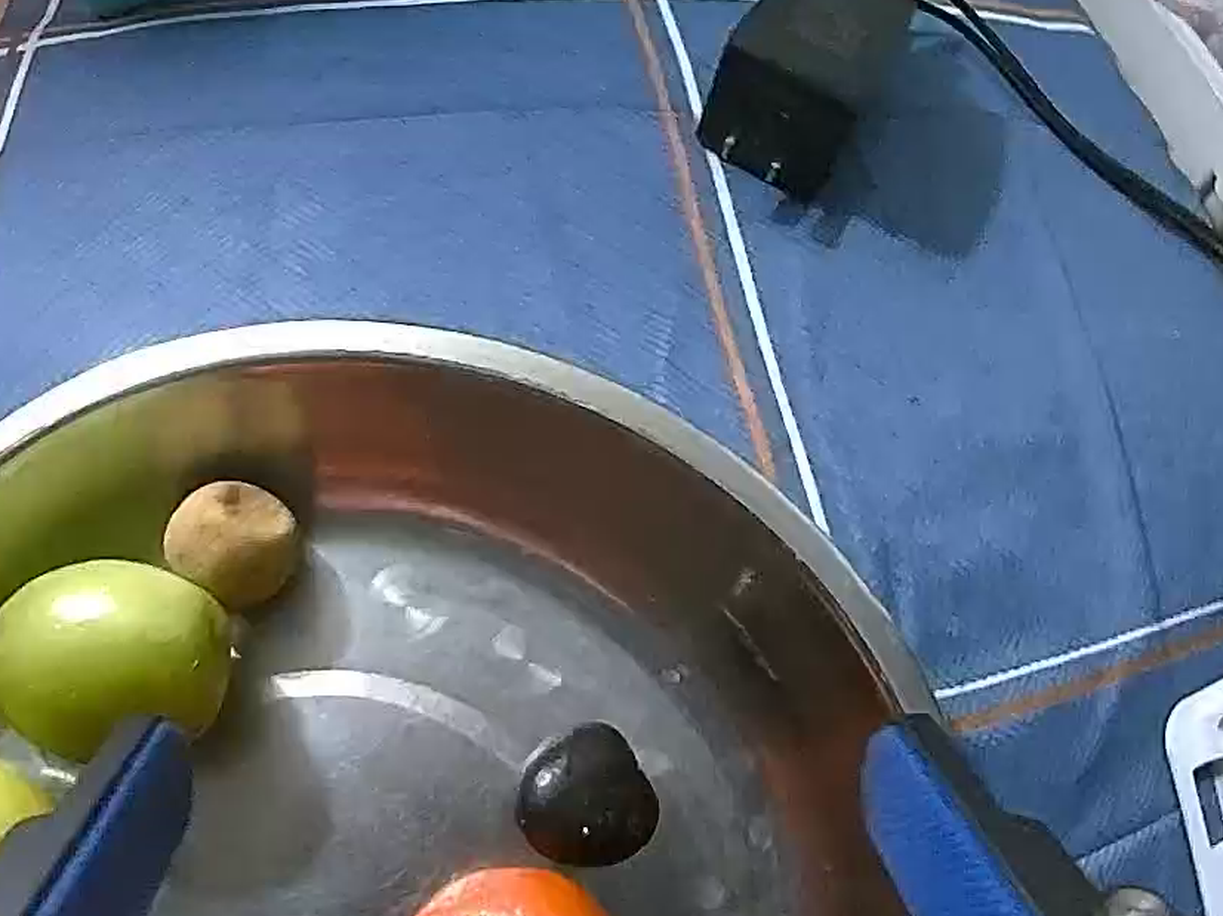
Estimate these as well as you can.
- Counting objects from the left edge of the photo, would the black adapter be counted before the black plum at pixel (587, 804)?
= no
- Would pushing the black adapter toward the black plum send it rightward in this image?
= no
